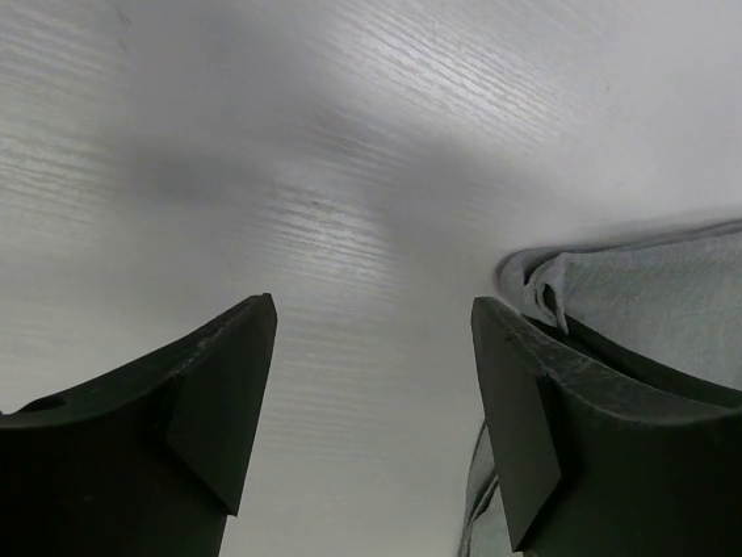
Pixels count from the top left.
Please say distance from gripper finger tip until the cloth located at column 711, row 301.
(A) 10 centimetres
(B) 16 centimetres
(C) 25 centimetres
(D) 40 centimetres
Answer:
C
